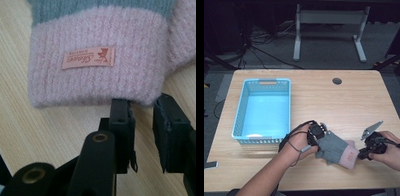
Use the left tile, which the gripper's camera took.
The small orange label near column 88, row 57 has a width of 1.1 centimetres.
End to end, the small orange label near column 88, row 57 spans about 2.9 centimetres.
The z-distance from the camera to the small orange label near column 88, row 57 is 9.9 centimetres.
Looking through the camera, the pink cuff near column 98, row 77 is about 9.7 centimetres away.
